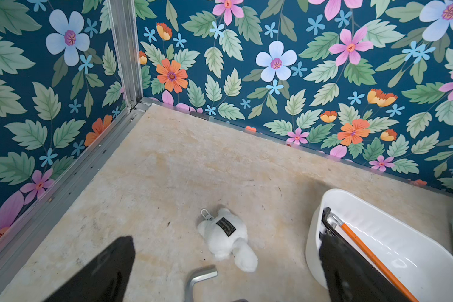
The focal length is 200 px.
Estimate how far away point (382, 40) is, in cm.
38.8
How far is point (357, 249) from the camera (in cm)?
37.3
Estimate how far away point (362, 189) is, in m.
0.501
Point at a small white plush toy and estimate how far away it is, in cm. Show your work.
Pixel: (223, 231)
Edge pixels: (211, 252), (246, 231)
Size in the image = √((246 − 211)² + (252 − 231)²) = 41 px
Physical size ≈ 6.2 cm
Depth = focal length × physical size / size in the image = 200 × 6.2 / 41 = 30.2 cm
